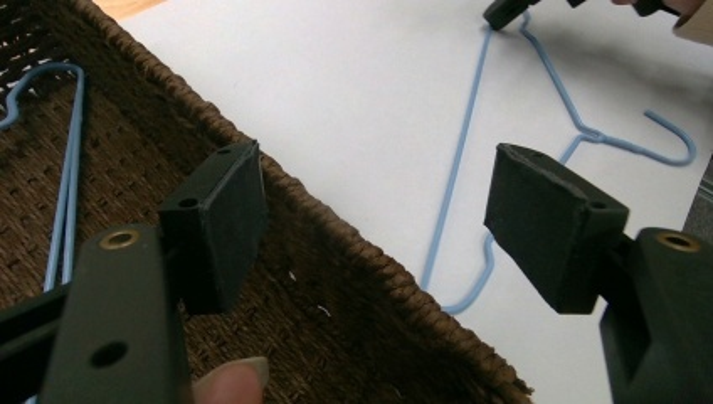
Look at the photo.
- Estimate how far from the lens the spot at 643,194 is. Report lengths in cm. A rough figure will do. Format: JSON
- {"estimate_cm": 29}
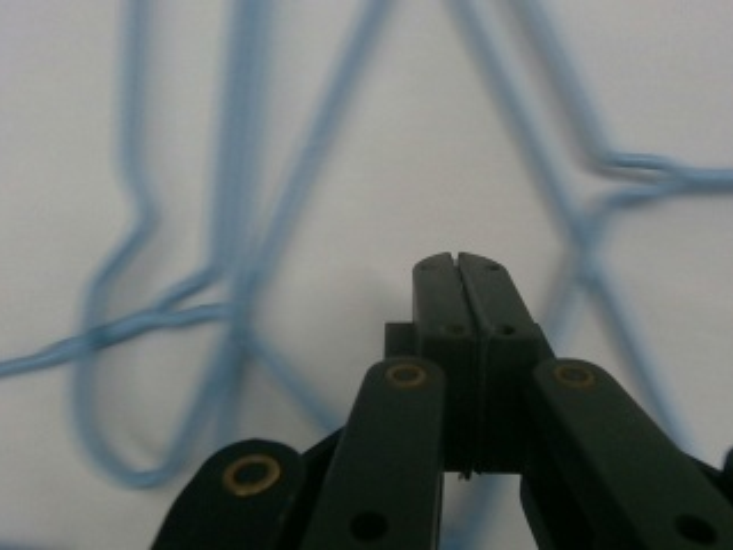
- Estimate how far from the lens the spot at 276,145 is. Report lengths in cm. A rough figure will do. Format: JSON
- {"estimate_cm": 15}
